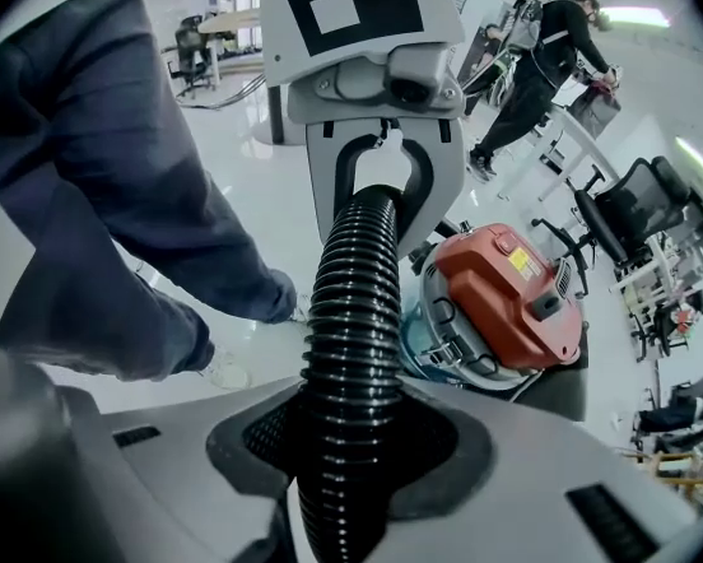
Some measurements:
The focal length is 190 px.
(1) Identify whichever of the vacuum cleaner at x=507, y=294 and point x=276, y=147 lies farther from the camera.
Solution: Point x=276, y=147.
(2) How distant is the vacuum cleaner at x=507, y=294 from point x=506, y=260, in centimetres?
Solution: Around 5.4 centimetres.
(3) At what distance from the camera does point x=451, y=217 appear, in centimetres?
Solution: Around 93.2 centimetres.
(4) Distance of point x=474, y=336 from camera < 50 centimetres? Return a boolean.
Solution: True
